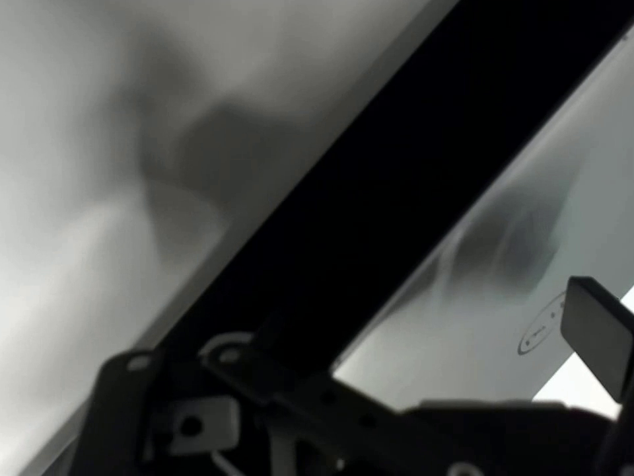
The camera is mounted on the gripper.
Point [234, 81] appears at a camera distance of 0.128 m.
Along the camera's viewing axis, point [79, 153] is 0.120 m out.
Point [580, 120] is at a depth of 0.150 m.
